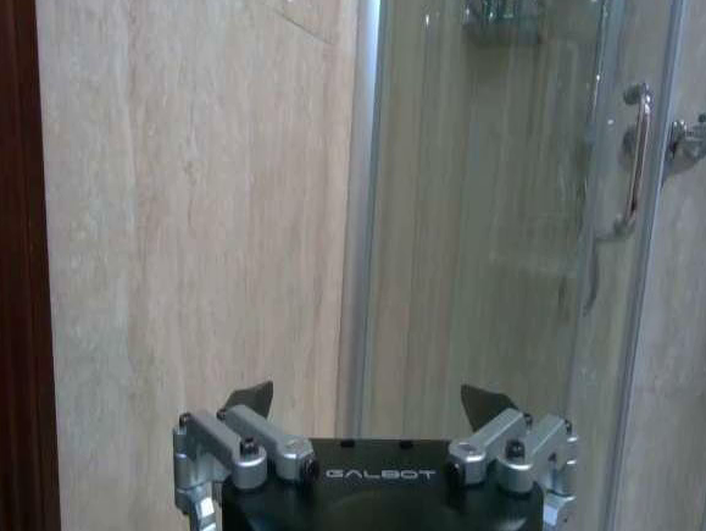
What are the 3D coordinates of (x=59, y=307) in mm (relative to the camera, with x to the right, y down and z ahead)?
(-255, 27, 341)

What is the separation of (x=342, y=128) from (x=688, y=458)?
48.42 inches

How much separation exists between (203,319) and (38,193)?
0.204m

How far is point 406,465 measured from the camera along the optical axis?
0.432 ft

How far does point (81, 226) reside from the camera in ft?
1.142

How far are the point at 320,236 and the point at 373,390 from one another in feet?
0.824

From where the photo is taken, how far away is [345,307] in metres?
0.739

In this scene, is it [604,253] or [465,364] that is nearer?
[604,253]

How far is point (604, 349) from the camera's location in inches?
23.15

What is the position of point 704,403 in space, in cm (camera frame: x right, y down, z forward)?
(98.1, 28.9, 112.4)

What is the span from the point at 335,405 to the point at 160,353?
40.2 centimetres

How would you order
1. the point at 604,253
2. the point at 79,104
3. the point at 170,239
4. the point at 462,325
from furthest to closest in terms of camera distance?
1. the point at 462,325
2. the point at 604,253
3. the point at 170,239
4. the point at 79,104

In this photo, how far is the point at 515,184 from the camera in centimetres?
62.4

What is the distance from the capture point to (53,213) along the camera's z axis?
32.9 cm

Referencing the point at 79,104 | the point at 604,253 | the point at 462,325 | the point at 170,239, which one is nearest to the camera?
the point at 79,104

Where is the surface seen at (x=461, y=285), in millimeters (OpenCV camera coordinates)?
(182, 24, 672)

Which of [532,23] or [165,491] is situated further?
[532,23]

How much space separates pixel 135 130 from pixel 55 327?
152 mm

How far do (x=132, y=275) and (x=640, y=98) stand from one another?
2.141 feet

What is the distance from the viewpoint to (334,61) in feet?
2.114

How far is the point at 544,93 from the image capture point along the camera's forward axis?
596 millimetres

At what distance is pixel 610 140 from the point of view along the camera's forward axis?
557 millimetres
